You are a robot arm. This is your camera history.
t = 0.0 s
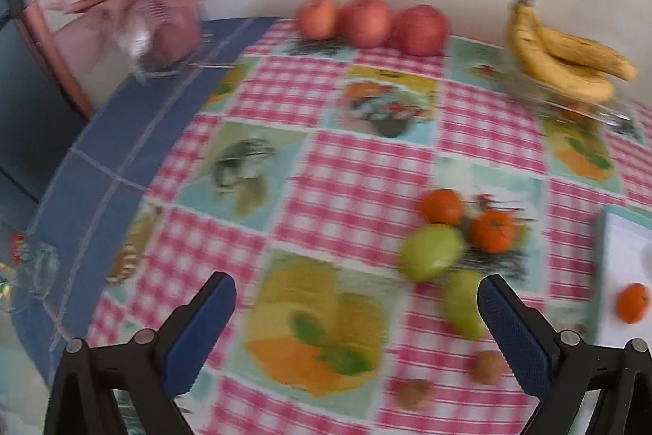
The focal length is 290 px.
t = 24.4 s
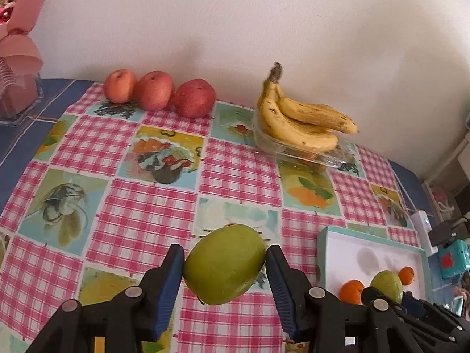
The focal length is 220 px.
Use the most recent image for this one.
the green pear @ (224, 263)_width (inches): 2
